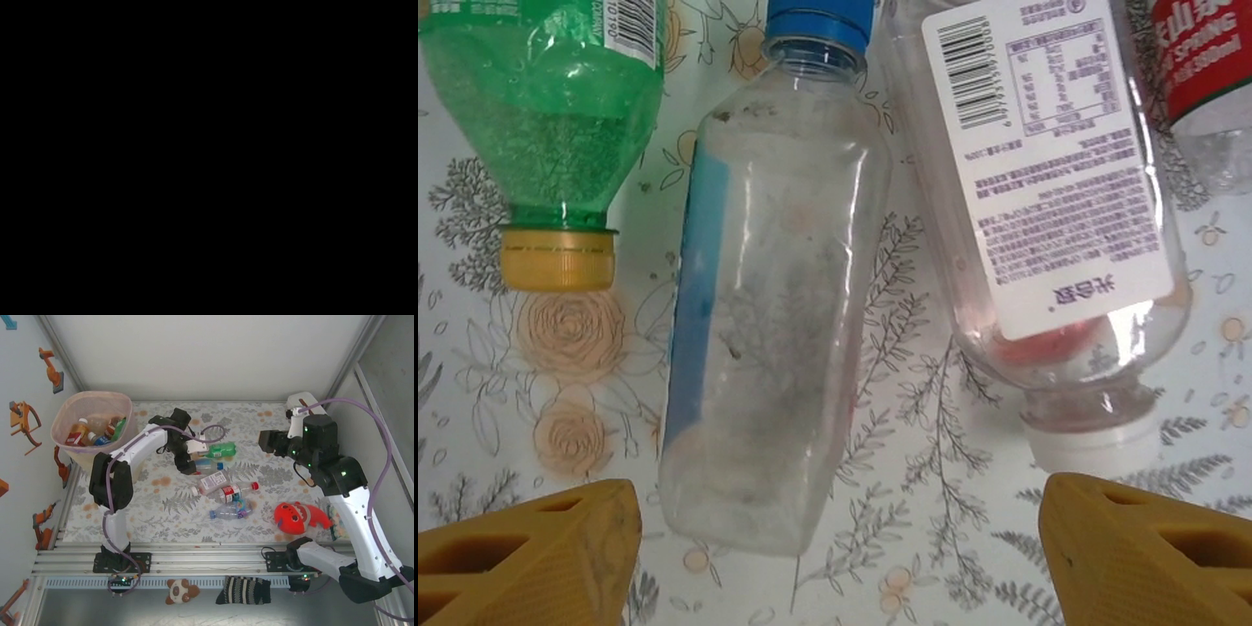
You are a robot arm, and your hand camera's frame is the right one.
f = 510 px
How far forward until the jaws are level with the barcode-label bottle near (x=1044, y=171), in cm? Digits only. 7.8
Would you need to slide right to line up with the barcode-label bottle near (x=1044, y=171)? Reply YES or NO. YES
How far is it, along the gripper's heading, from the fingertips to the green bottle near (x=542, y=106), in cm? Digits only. 6.6
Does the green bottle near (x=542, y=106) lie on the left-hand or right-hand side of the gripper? left
